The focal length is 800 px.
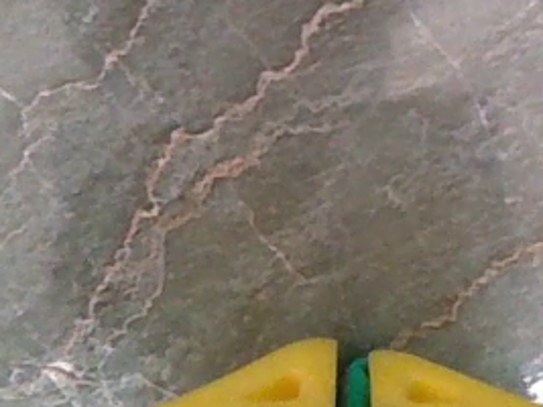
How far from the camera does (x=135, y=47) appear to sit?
0.276 feet

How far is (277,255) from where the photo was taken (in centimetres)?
9.2

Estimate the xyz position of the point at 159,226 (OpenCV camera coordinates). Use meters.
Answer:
(-0.012, 0.002, 0.091)

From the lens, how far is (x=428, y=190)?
89mm

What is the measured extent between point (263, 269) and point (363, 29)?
0.097ft

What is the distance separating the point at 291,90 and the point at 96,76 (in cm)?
2.1

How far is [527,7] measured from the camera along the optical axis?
0.082m

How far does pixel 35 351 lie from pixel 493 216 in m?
0.054

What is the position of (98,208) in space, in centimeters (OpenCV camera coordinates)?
(-1.9, 0.0, 9.0)

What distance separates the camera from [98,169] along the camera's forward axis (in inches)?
3.49

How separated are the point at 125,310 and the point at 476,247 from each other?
0.133ft

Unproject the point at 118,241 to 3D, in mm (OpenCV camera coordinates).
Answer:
(-17, 4, 92)

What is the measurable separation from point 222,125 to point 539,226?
3.8cm

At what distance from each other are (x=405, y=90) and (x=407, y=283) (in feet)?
0.075

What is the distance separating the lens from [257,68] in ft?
0.277

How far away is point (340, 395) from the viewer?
0.296 ft

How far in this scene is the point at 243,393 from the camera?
83 millimetres

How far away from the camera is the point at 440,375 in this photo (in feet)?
0.278
